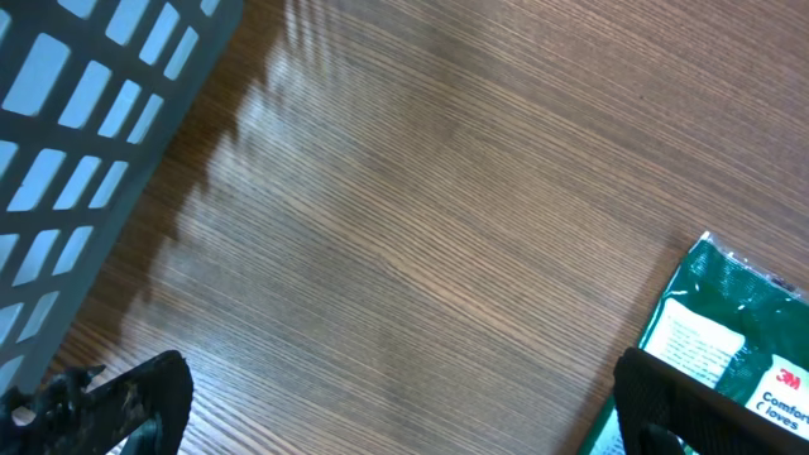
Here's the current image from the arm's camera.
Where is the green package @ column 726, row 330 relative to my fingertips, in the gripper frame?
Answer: 199mm right, 95mm down and 128mm forward.
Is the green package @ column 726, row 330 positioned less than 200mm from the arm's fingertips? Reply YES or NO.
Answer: NO.
